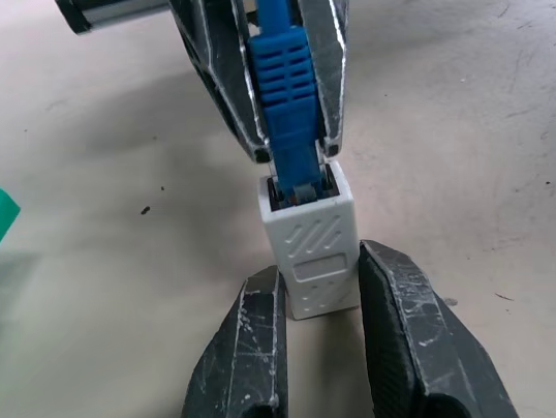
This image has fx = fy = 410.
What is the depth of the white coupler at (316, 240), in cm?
9.1
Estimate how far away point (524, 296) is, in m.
0.098
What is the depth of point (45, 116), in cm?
17.6
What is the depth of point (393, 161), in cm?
12.9
